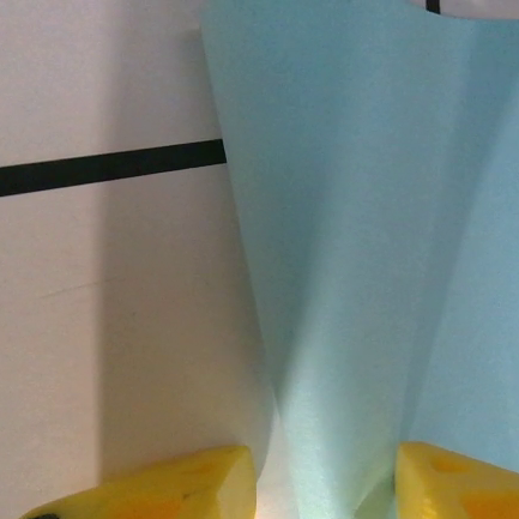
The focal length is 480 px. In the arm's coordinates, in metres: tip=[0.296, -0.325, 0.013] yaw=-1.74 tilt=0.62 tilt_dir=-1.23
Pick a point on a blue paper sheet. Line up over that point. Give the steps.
Blue paper sheet: pixel (392, 128)
Going straight down, the gripper lands at: (310, 455)
Offset right in the image ≈ 0.018 m
Offset up in the image ≈ 0.065 m
Image right, in the arm's axes = (cos(yaw), sin(yaw)) = (cos(-1.74), sin(-1.74)) = (-0.168, -0.986)
Image up, in the arm's axes = (-sin(yaw), cos(yaw)) = (0.986, -0.168)
Move = offset right × image right + offset up × image up = 0.018 × (-0.168, -0.986) + 0.065 × (0.986, -0.168) = (0.061, -0.029) m
Goal = tip + move = (0.296, -0.325) + (0.061, -0.029) = (0.357, -0.354) m
Distance to move = √(0.061² + (-0.029)²) = 0.068 m
Lined up before moving (within 0.02 m)? 0.068 ≥ 0.02, so no
